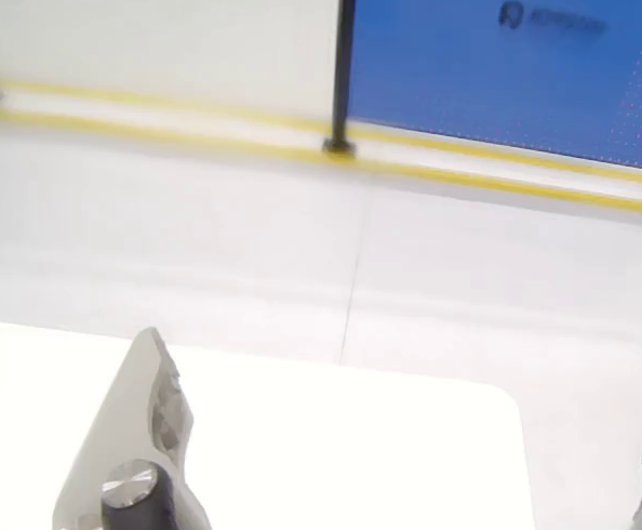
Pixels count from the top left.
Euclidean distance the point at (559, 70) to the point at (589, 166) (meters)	0.4
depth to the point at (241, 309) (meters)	1.5
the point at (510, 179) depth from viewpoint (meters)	2.0
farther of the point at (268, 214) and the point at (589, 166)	point at (589, 166)
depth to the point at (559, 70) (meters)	1.9
